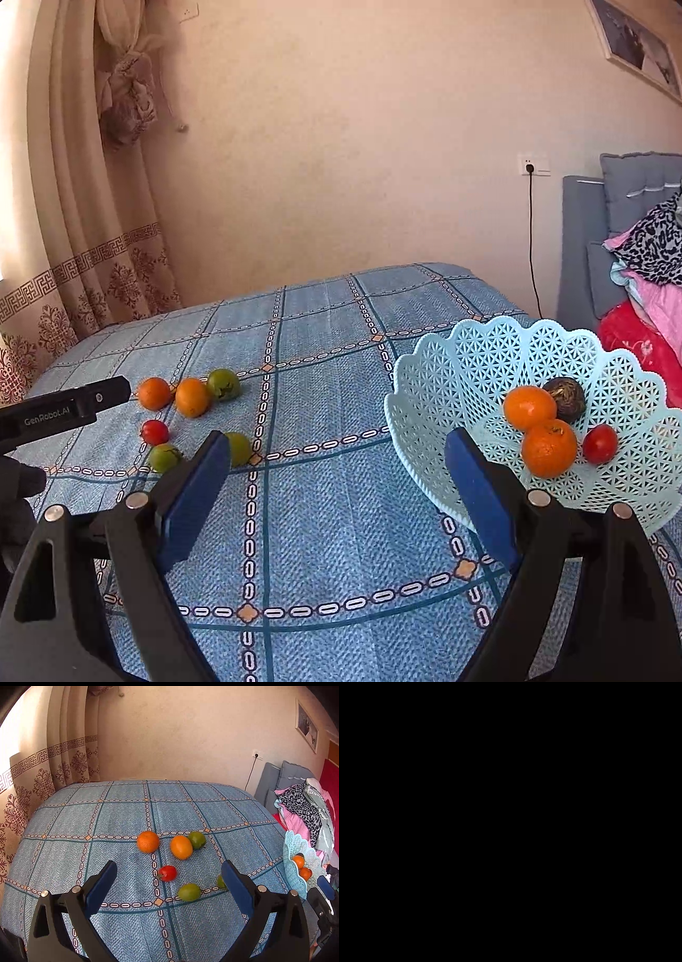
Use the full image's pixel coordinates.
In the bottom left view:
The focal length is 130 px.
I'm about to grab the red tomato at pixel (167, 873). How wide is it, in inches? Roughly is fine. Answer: 1 inch
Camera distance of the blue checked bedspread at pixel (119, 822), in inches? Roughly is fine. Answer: 10 inches
